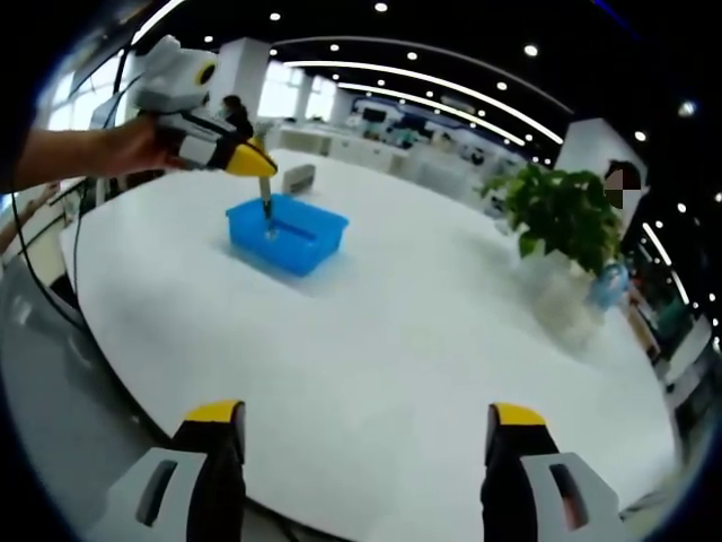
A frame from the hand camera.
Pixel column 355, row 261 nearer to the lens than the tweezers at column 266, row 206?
No.
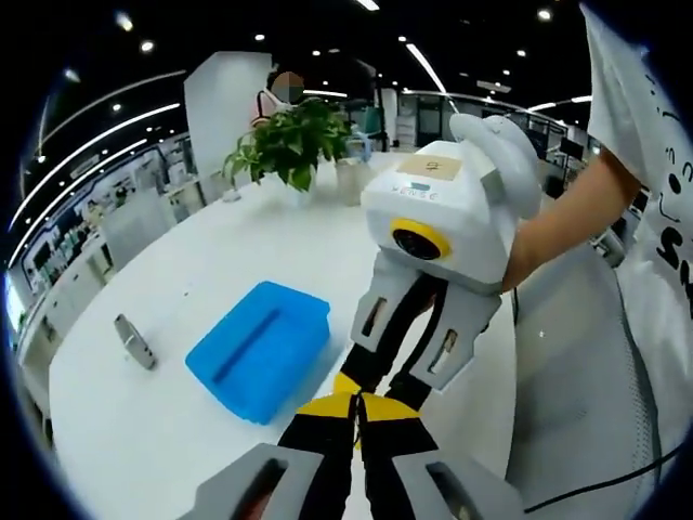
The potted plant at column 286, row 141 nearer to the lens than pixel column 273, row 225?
Yes.
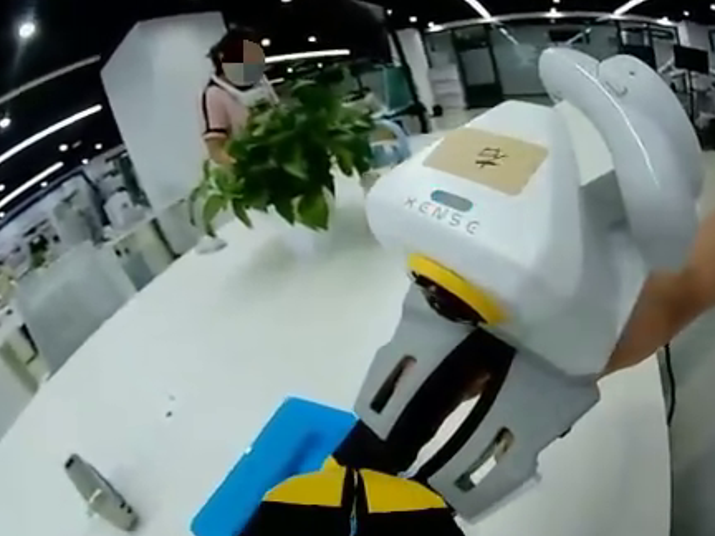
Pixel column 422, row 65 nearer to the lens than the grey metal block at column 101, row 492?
No.
